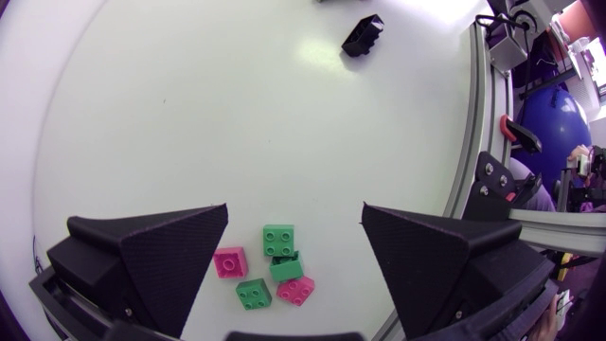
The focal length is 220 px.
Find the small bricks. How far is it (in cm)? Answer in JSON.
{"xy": [277, 240], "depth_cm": 20.5}
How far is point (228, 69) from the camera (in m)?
0.252
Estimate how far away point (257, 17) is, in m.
0.261
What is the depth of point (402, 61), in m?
0.246
